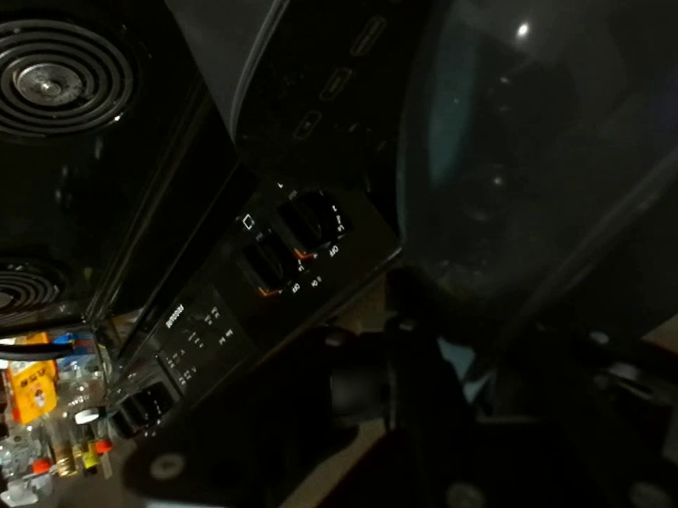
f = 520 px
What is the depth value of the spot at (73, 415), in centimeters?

101.8 centimeters.

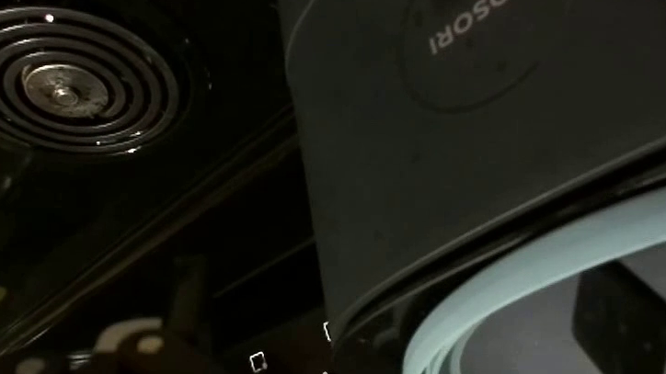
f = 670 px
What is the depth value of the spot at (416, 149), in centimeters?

20.7 centimeters.

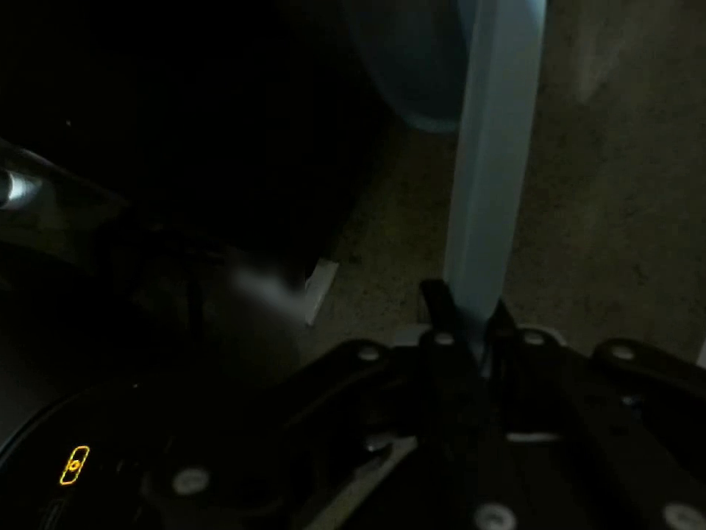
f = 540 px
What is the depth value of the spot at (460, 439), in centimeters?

8.6 centimeters.

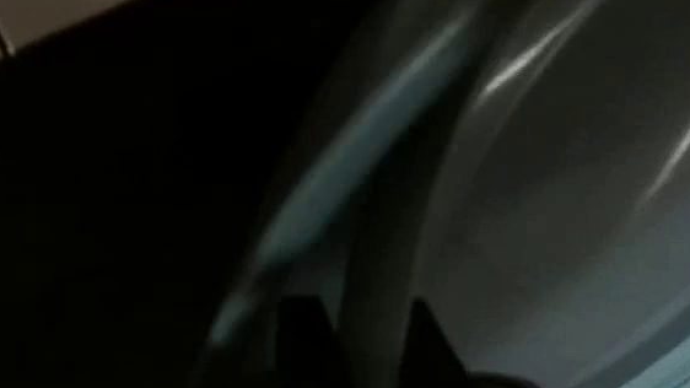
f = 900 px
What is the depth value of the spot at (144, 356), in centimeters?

26.4 centimeters.

